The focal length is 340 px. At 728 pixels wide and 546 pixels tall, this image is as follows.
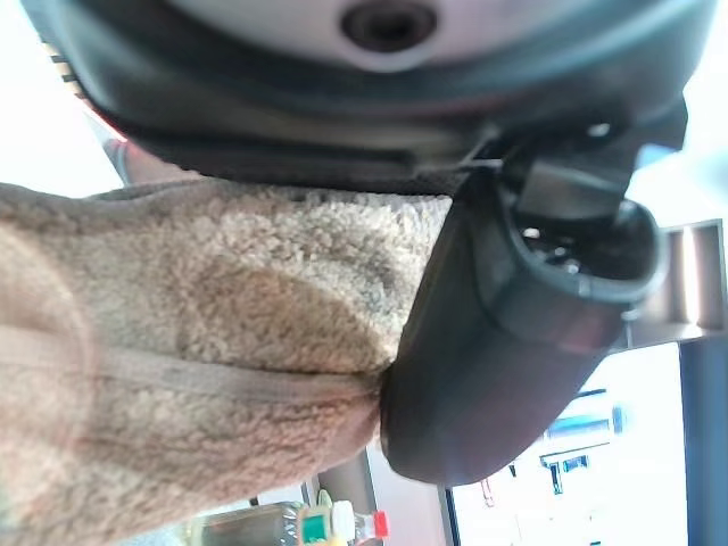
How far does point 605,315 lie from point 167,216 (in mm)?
87

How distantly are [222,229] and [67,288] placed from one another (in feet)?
0.11

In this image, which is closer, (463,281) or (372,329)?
(463,281)

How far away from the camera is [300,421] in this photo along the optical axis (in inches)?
3.24

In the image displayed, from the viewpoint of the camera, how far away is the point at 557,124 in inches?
2.00

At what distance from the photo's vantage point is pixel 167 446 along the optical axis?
8.0 cm

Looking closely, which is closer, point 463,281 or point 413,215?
point 463,281

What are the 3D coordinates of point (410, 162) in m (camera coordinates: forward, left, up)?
(0.061, -0.005, 0.022)

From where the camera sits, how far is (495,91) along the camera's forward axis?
0.05 meters

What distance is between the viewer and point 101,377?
74 mm

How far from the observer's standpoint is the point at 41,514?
6.9cm

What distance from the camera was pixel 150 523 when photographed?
3.10 inches

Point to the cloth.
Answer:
(193,341)

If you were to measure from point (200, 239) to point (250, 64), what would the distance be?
0.04 metres

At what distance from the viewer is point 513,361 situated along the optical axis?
0.06 m

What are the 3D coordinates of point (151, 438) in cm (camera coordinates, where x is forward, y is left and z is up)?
(7.9, 5.3, -3.5)

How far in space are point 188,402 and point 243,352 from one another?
1.7 centimetres

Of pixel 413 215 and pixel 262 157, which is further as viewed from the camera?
pixel 413 215
